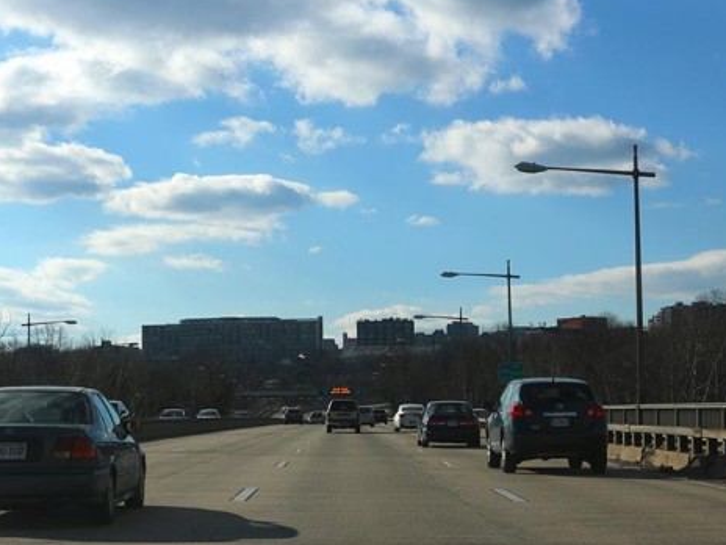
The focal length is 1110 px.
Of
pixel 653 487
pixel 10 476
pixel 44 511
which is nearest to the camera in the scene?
pixel 10 476

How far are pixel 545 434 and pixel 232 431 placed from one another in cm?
5067

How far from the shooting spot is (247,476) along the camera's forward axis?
2173cm

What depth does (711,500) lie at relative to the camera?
635 inches

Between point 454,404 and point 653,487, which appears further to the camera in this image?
point 454,404

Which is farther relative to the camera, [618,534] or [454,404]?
[454,404]

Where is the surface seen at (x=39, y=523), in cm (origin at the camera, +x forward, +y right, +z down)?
(1272, -368, 286)

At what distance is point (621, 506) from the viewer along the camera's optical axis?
15083 millimetres

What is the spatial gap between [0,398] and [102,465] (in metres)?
1.51

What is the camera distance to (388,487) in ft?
61.3

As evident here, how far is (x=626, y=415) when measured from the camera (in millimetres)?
30316

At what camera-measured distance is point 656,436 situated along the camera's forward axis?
26.6 meters

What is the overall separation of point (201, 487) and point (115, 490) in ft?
20.1

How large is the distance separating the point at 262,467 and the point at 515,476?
647 centimetres

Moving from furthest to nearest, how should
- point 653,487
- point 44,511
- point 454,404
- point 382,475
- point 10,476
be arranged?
point 454,404 → point 382,475 → point 653,487 → point 44,511 → point 10,476

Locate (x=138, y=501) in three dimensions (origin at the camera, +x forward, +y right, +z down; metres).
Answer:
(14.69, -2.95, 3.02)

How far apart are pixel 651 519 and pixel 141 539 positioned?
20.0 feet

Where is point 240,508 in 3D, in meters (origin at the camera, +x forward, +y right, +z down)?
(14.94, -1.64, 3.15)

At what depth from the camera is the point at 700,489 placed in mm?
18304

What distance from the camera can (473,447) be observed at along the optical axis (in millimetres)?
38440

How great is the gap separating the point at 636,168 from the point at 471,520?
1620 cm

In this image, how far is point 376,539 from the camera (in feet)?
37.8

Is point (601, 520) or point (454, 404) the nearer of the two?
point (601, 520)
